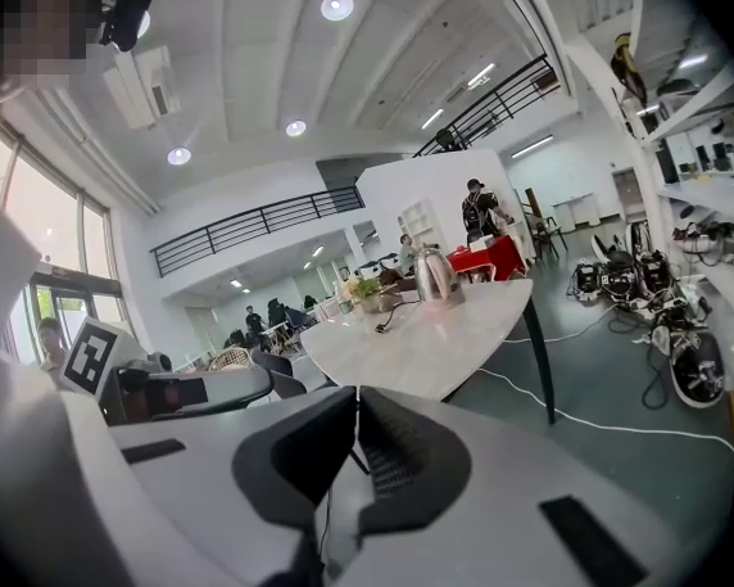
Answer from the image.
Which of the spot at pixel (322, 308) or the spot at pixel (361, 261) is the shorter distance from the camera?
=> spot at pixel (322, 308)
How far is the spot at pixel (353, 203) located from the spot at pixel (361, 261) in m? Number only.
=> 1.81
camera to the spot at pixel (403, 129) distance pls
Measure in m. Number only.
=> 4.99
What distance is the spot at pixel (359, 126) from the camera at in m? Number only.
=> 5.32
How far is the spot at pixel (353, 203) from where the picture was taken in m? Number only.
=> 5.54
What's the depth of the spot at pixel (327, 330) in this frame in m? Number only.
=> 1.03
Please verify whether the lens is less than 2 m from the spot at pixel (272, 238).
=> no
